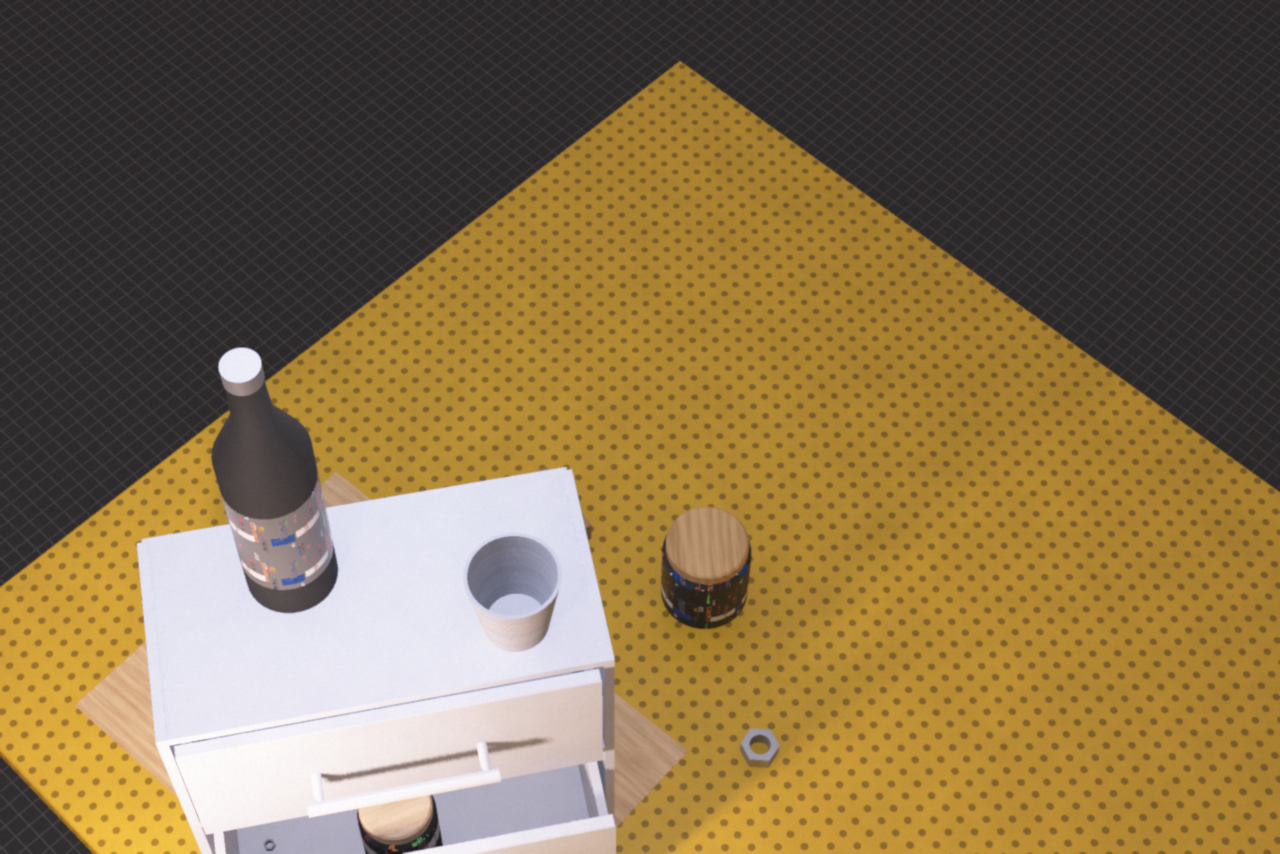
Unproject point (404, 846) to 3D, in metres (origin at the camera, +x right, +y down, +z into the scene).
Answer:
(-0.207, 0.369, 1.908)

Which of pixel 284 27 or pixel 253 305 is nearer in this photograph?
pixel 253 305

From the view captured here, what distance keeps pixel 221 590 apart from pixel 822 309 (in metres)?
0.839

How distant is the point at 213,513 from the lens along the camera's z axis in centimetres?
221.9

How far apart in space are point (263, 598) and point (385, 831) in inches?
10.46

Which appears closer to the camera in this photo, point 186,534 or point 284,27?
point 186,534

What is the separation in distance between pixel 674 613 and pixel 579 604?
37.4 centimetres

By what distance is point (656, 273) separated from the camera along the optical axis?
2.393 meters

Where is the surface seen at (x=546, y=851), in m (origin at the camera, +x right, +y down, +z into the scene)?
(-0.081, 0.367, 1.878)

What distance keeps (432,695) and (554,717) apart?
11.2cm

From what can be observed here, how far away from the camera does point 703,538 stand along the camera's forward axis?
2.089 metres

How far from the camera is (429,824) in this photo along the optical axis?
1.918m

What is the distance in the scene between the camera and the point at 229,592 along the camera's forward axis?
1.784 metres

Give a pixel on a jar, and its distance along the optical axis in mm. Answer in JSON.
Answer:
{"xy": [705, 568], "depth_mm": 2071}

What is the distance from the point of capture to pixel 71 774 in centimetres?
206.0

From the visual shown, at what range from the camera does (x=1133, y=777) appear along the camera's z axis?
207.0cm

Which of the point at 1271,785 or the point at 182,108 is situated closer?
the point at 1271,785

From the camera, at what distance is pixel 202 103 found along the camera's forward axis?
3.617 meters
